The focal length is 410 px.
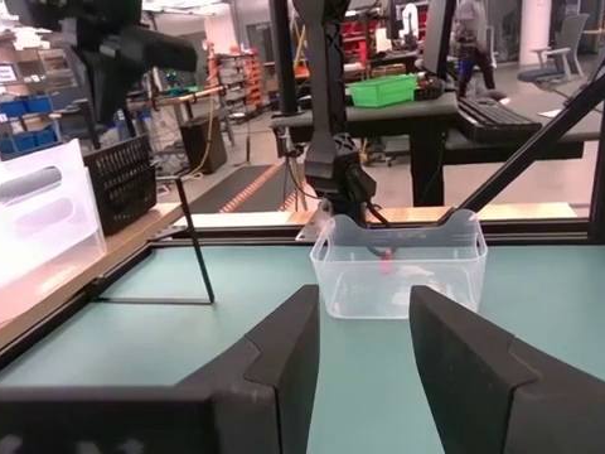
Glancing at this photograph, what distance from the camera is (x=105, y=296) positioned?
630 mm

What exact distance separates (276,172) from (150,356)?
345.6 cm

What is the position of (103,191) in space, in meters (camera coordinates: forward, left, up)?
(0.444, 0.209, 0.038)

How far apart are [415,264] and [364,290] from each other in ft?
0.219

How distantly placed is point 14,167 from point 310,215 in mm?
512

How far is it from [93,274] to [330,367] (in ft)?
0.810

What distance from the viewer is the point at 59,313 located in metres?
0.582

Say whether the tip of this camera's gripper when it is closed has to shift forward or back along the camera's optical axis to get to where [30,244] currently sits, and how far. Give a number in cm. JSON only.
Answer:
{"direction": "forward", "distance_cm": 23.2}

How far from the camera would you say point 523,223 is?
0.580 meters

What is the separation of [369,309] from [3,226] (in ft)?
1.164

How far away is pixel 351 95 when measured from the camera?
3.388 feet

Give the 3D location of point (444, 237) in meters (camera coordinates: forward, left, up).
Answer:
(0.558, -0.198, -0.015)

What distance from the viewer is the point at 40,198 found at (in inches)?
13.50

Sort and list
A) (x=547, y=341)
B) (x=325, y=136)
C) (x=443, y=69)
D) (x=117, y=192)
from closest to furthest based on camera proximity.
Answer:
1. (x=547, y=341)
2. (x=117, y=192)
3. (x=325, y=136)
4. (x=443, y=69)

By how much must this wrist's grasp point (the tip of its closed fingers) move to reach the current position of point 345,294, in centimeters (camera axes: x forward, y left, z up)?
(37.0, -3.4, -5.9)

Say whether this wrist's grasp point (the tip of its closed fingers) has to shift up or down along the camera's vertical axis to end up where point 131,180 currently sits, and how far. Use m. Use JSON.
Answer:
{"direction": "up", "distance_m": 0.072}

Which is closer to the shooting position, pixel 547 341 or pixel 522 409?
pixel 522 409

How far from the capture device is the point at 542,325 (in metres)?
0.409

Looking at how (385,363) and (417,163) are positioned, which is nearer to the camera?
(385,363)

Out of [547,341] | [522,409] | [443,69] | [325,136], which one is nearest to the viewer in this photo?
[522,409]

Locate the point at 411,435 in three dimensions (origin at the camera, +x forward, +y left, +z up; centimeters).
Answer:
(32.4, -8.9, -17.0)

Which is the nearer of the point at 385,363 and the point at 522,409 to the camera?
the point at 522,409

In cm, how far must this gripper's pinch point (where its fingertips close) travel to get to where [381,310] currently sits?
37.8

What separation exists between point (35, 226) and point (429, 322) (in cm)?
35.3

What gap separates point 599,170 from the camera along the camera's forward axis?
49.9 cm

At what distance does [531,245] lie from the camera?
55.7 cm

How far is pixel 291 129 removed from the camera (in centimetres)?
105.2
